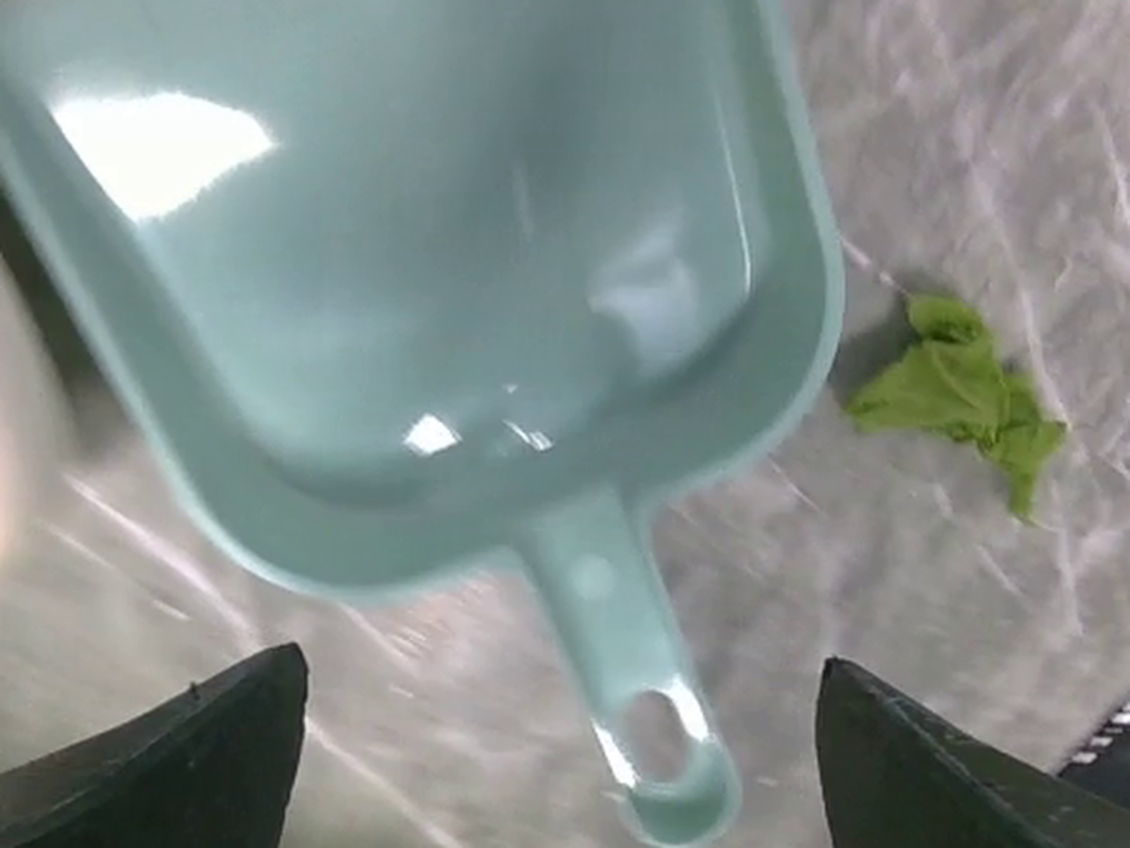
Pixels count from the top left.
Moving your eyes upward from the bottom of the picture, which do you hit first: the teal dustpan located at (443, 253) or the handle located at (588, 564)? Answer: the handle
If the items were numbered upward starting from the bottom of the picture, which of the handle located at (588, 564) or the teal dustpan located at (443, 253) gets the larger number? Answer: the teal dustpan
